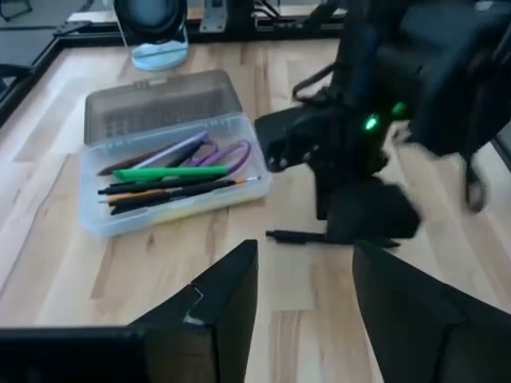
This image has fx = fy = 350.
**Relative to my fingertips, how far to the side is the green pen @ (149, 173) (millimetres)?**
157 mm to the left.

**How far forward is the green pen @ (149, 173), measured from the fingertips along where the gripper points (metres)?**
0.290 m.

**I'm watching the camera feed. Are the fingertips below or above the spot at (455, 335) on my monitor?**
Above.

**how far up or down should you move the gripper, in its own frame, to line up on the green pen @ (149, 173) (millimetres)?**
58 mm down.

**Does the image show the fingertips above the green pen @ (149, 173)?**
No.

